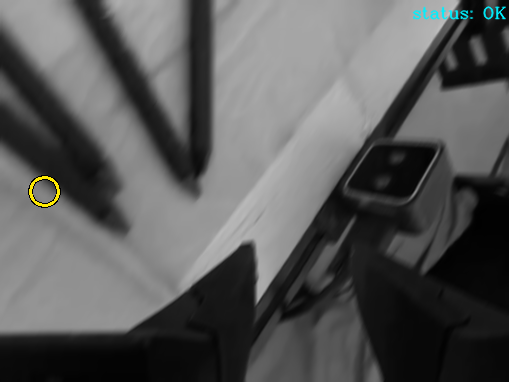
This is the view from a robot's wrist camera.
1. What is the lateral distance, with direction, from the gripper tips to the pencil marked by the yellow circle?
left: 3.5 inches
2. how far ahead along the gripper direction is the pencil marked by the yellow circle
about 0.6 inches
